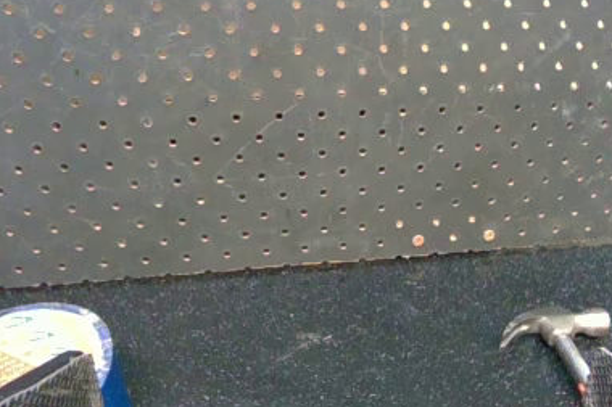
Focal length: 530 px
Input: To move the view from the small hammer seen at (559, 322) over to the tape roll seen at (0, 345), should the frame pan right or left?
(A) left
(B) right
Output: (A) left
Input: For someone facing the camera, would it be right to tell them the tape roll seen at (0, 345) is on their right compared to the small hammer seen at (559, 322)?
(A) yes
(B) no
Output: (A) yes
